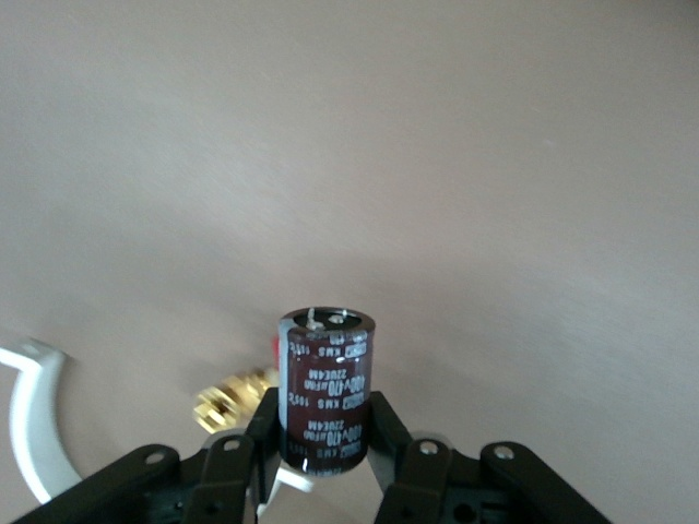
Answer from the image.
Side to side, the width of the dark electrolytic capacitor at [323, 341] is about 3 cm.
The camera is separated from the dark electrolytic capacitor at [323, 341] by 12 cm.
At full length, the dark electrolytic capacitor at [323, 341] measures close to 5 cm.
